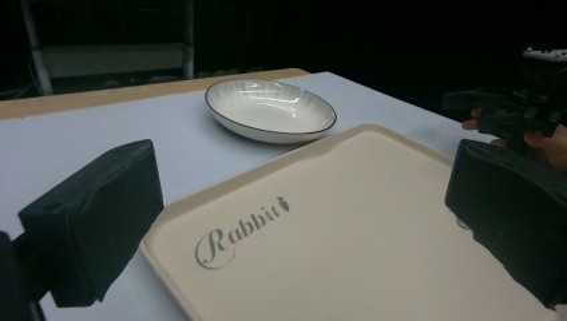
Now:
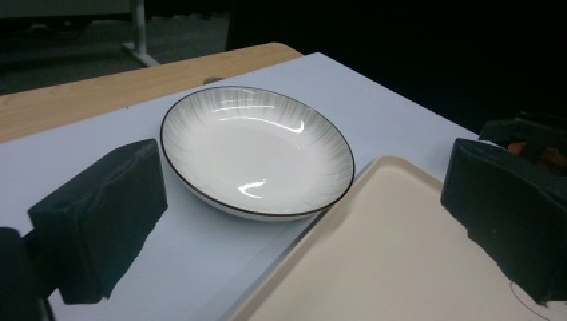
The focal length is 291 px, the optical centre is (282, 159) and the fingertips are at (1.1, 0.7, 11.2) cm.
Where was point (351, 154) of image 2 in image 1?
[333, 110]
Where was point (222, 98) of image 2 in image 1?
[245, 85]
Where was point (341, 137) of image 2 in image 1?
[326, 102]
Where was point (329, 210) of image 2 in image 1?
[315, 142]
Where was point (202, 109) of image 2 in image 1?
[232, 90]
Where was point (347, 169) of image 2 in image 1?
[329, 117]
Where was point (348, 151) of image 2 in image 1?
[330, 108]
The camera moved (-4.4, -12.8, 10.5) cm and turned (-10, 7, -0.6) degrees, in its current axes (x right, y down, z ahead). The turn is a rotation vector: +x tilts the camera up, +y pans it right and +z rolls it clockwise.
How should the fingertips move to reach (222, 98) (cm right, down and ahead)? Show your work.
In image 1: (245, 85)
Lens distortion: small
With the camera's turn undone = (245, 85) rotated by (10, -7, 0.6) degrees = (206, 25)
Disparity in y = 25 − 98 = -73 px
Pixels from centre = 25 − 159 = -134 px
Depth = (focal length × move down − pixels from centre × move ahead) / disparity = (291 × (-12.8) − (-134) × 10.5) / (-73) = (-3724.8 − (-1407)) / (-73) = -2317.8 / (-73) = 31.8 cm
Right of the camera = (x − centre x) × depth / focal length = (222 − 282) × 31.8 / 291 = -6.6 cm
Down from the camera = (y − centre y) × depth / focal length = (98 − 159) × 31.8 / 291 = -6.7 cm
Offset = (right, down, depth) − fingertips = (-6.6, -6.7, 31.8) − (1.1, 0.7, 11.2) = (-7.7, -7.4, 20.6) cm
Is that point where the fingertips would close? no
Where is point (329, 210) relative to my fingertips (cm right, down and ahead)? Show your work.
In image 1: (315, 142)
Lens distortion: small
With the camera's turn undone = (315, 142) rotated by (10, -7, 0.6) degrees = (280, 90)
Disparity in y = 90 − 210 = -120 px
Pixels from centre = 90 − 159 = -69 px
Depth = (focal length × move down − pixels from centre × move ahead) / disparity = (291 × (-12.8) − (-69) × 10.5) / (-120) = (-3724.8 − (-724.5)) / (-120) = -3000.3 / (-120) = 25.0 cm
Right of the camera = (x − centre x) × depth / focal length = (329 − 282) × 25.0 / 291 = 4.0 cm
Down from the camera = (y − centre y) × depth / focal length = (210 − 159) × 25.0 / 291 = 4.4 cm
Offset = (right, down, depth) − fingertips = (4.0, 4.4, 25.0) − (1.1, 0.7, 11.2) = (2.9, 3.7, 13.8) cm
Is that point where the fingertips would close? no
